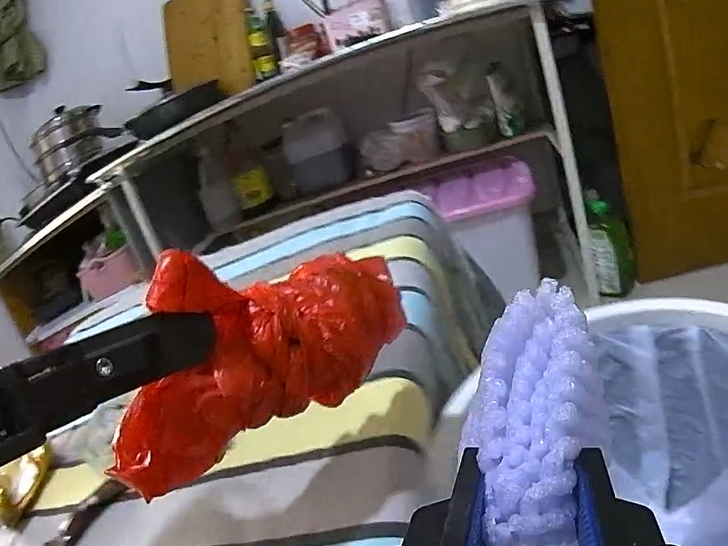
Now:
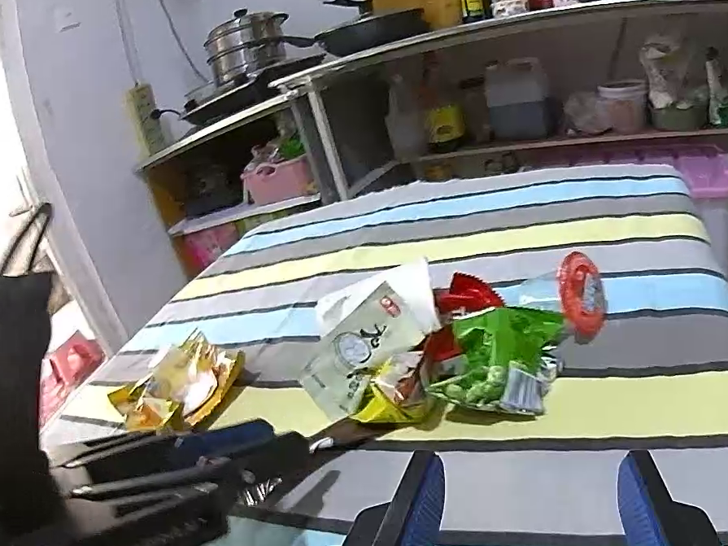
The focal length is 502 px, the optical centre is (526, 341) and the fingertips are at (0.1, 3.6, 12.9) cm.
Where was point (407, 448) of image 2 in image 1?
[147, 493]
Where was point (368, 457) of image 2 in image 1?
[123, 507]
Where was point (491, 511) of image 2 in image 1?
[191, 532]
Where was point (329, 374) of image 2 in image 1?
[100, 446]
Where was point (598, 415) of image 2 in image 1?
[294, 436]
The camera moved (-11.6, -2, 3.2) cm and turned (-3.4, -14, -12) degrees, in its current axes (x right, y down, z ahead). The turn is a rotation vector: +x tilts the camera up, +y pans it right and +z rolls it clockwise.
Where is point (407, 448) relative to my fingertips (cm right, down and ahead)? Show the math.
Same point in image 1: (147, 493)
Lens distortion: too large to triangulate
Estimated depth ≈ 24.1 cm
Right of the camera ≈ -5.9 cm
Down from the camera ≈ 5.4 cm
From the fingertips = (right, down, depth) − fingertips = (-5.9, 5.4, 24.1) − (0.1, 3.6, 12.9) = (-6.0, 1.8, 11.2) cm
Between the fingers? no
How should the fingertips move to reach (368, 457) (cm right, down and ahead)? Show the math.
Same point in image 1: (123, 507)
Lens distortion: too large to triangulate
Estimated depth ≈ 24.1 cm
Right of the camera ≈ -8.0 cm
Down from the camera ≈ 5.9 cm
From the fingertips = (right, down, depth) − fingertips = (-8.0, 5.9, 24.1) − (0.1, 3.6, 12.9) = (-8.1, 2.3, 11.2) cm
Between the fingers? no
